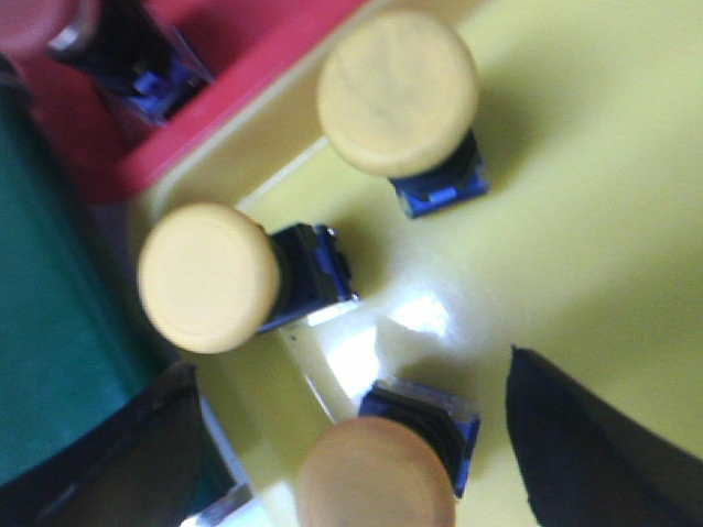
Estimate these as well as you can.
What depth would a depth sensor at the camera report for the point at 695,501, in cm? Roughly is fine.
6 cm
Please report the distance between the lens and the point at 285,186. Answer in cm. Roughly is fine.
22 cm
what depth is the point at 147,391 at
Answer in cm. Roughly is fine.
10 cm
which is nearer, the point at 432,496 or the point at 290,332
The point at 432,496
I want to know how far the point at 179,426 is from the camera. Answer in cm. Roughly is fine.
10 cm
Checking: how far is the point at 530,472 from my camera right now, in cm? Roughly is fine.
10 cm
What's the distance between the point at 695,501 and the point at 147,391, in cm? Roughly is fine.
8 cm
